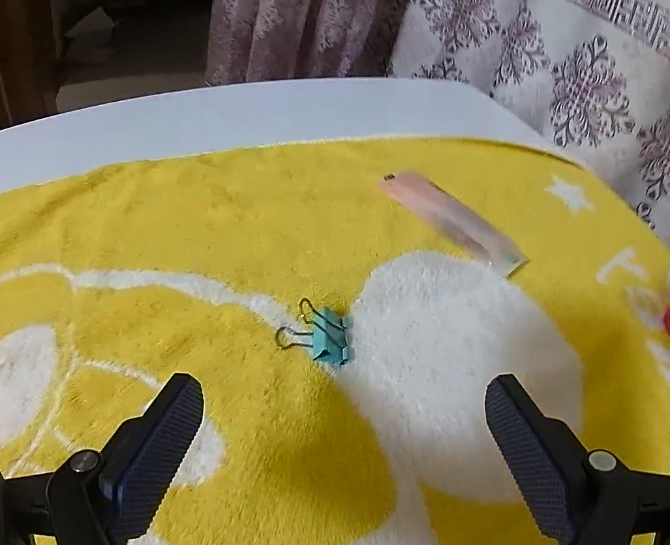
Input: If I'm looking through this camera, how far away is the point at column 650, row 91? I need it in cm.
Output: 29.3 cm
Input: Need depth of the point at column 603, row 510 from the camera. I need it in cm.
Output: 5.3 cm
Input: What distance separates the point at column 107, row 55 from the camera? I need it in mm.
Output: 2082 mm
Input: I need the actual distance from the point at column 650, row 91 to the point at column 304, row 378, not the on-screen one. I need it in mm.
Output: 435 mm
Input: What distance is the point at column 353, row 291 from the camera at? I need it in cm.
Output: 21.8 cm
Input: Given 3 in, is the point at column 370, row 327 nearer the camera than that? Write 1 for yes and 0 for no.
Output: 0
